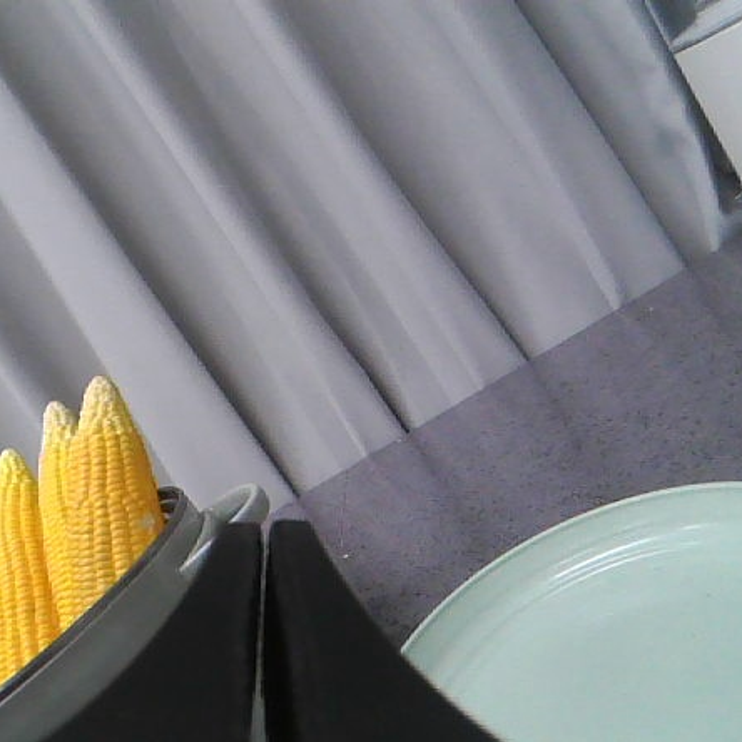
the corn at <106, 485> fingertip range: 28.2 centimetres
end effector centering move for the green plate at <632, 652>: 13.8 centimetres right, 13.7 centimetres down
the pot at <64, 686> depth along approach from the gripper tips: 13.7 centimetres
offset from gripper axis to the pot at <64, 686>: 7.0 centimetres left, 13.7 centimetres down
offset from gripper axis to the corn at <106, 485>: 7.2 centimetres left, 11.6 centimetres down
